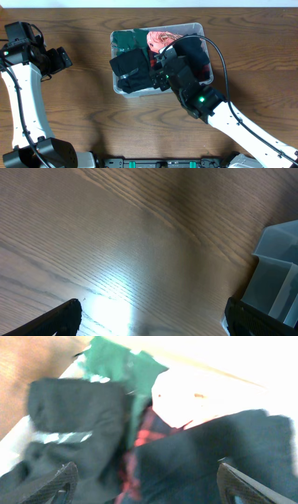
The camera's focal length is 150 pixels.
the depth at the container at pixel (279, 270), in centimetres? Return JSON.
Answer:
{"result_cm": 26.0}
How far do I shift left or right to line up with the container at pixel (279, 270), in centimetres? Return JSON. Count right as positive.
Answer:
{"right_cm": 22.6}
